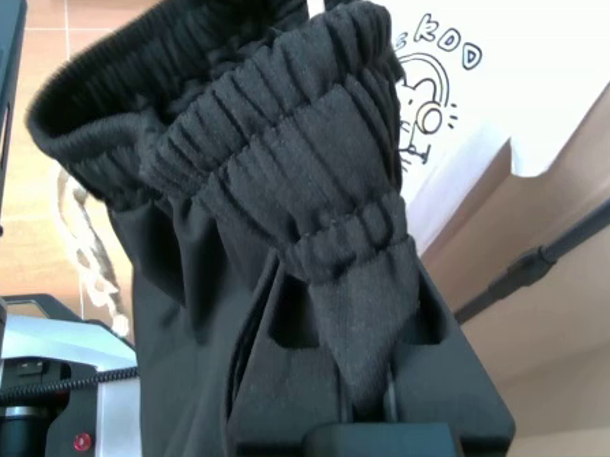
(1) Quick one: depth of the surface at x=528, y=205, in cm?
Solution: Approximately 73 centimeters.
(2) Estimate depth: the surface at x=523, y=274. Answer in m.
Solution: Approximately 0.49 meters.
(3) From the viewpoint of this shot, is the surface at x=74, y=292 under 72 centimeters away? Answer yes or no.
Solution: No
